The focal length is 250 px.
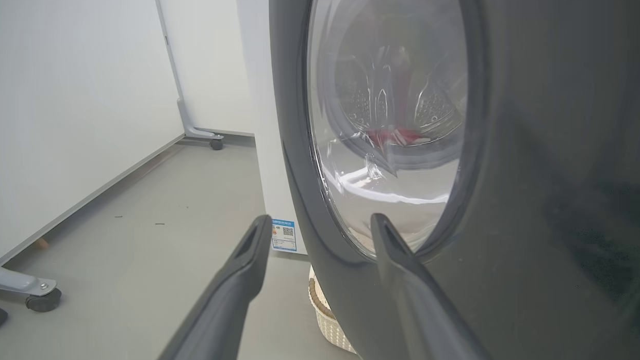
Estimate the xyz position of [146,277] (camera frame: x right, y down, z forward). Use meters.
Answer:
(-0.355, 0.200, 0.487)

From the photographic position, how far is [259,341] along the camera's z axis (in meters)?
0.453

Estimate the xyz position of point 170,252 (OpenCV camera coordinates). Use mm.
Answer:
(-337, 164, 546)

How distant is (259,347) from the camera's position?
0.444m

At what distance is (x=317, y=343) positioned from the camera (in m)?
0.470

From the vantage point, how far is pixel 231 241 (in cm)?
61.4

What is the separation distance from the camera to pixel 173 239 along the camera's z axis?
1.887 feet

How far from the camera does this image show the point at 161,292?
473mm

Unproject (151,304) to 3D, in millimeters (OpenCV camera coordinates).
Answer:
(-322, 238, 452)

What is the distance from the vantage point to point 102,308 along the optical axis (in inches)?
16.51

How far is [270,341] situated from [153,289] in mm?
254

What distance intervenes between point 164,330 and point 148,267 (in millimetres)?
144

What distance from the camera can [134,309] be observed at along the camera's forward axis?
17.11 inches

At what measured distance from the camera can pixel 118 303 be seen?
43.5 centimetres
